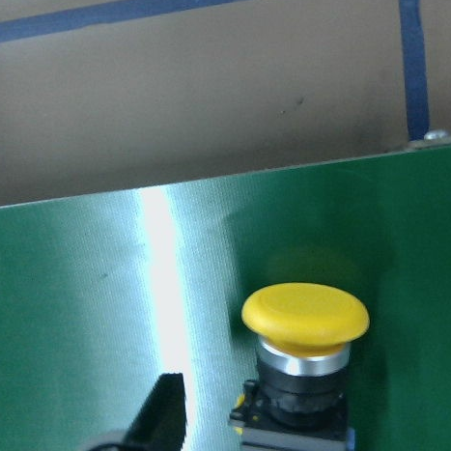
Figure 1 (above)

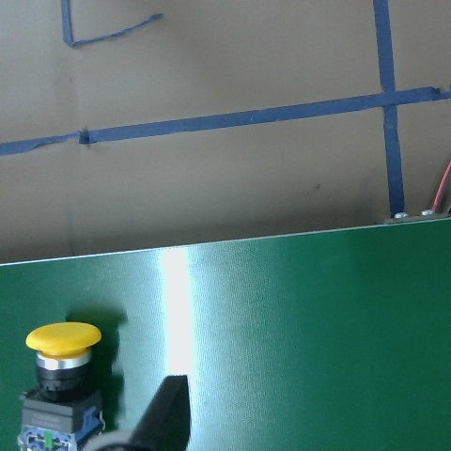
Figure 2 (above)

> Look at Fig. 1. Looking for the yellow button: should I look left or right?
Right.
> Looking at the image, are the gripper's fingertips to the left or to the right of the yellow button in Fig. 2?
Right.
